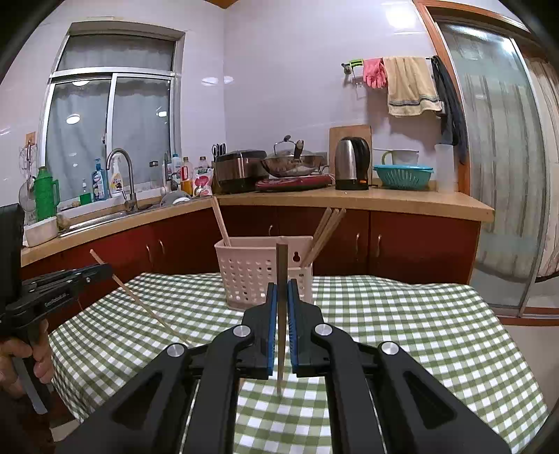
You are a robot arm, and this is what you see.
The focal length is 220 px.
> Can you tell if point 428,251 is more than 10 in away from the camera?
Yep
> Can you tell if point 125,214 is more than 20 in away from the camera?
Yep
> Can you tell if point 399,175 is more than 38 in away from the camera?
Nope
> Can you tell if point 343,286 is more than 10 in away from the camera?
Yep
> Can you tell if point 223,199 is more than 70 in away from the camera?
Nope
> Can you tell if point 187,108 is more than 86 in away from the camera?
Nope
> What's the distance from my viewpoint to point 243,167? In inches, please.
~43.3 in
